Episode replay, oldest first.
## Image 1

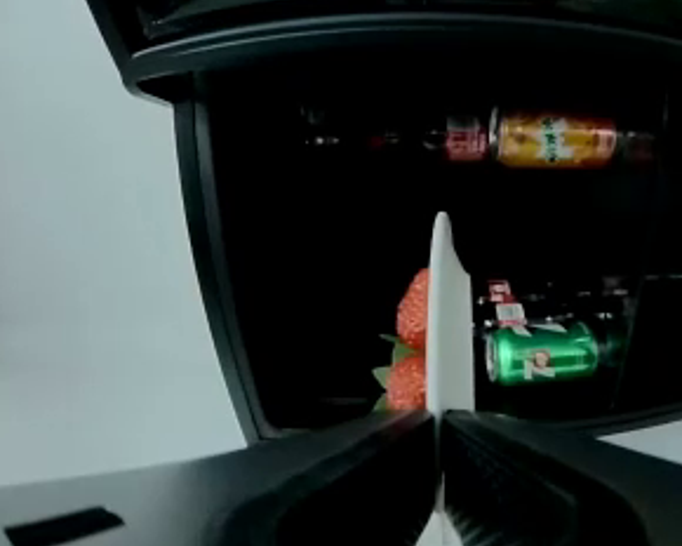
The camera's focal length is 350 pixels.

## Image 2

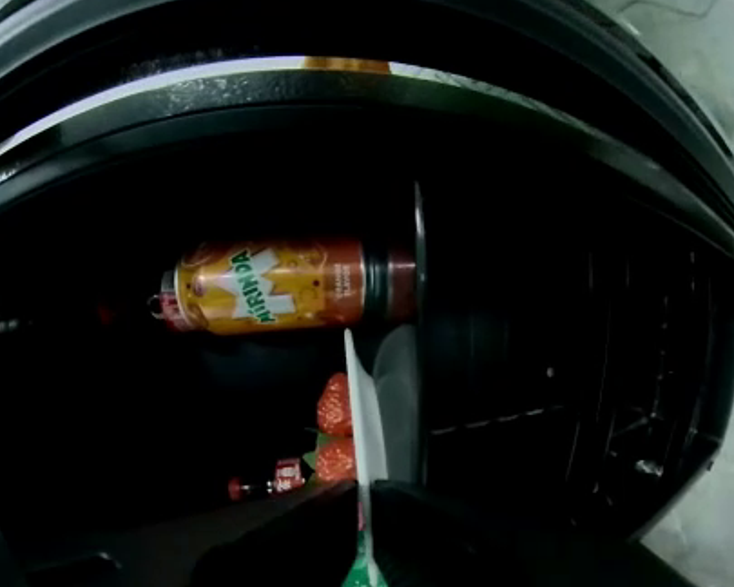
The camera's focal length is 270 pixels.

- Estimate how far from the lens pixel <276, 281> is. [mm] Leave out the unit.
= 143
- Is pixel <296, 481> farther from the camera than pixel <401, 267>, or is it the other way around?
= pixel <296, 481>
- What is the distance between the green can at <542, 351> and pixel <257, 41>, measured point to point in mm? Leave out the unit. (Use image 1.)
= 348
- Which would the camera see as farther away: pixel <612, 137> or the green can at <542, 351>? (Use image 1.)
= green can at <542, 351>
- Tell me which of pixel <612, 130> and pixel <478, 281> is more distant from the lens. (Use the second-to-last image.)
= pixel <478, 281>
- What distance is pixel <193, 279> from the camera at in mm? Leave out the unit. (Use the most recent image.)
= 137
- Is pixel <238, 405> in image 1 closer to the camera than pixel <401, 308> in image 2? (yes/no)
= no
